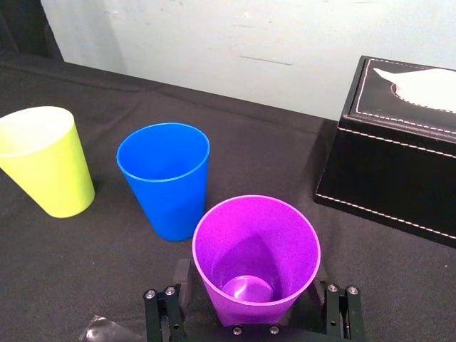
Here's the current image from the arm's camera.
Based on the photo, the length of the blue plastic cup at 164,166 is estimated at 87 mm.
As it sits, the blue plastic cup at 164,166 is 82 mm tall.
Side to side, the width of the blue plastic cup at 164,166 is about 55 mm.
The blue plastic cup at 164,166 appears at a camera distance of 237 mm.
